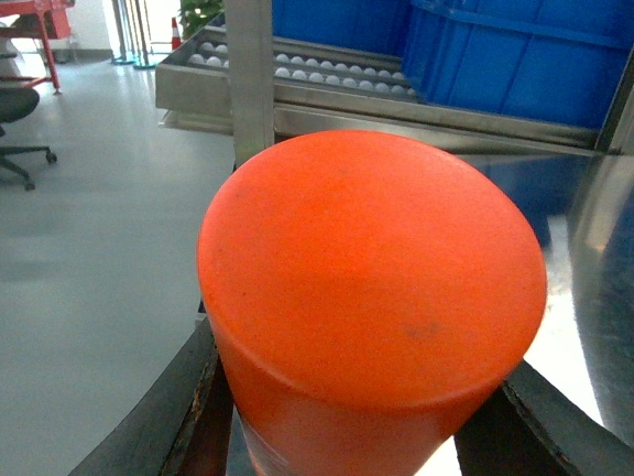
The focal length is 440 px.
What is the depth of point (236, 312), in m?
0.060
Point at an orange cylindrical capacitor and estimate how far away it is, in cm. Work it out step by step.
Pixel: (373, 278)
Opposite edges: (204, 303), (545, 303)
Size in the image = 545 - 204 = 341 px
Real size ≈ 4.9 cm
Distance from the camera = focal length · real size / size in the image = 440 · 4.9 / 341 = 6.3 cm
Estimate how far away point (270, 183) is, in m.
0.067
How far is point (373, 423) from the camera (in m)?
0.060
